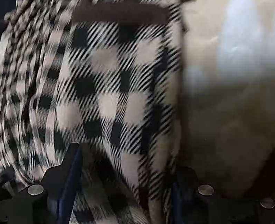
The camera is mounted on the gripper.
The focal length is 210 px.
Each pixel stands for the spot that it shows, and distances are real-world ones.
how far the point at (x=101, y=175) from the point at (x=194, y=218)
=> 6.3 centimeters.
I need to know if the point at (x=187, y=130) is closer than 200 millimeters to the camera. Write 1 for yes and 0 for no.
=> 1
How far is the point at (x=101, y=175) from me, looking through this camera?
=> 11.7 centimeters.
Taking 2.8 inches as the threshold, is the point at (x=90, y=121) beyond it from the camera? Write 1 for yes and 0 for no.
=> 1
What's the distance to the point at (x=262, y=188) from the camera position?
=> 8.0 centimeters.
